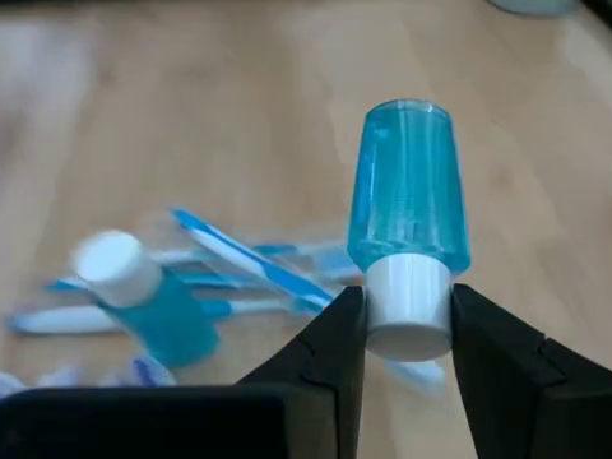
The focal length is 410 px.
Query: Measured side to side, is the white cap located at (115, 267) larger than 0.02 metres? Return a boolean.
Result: true
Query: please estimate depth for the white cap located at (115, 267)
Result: 148 millimetres, roughly.
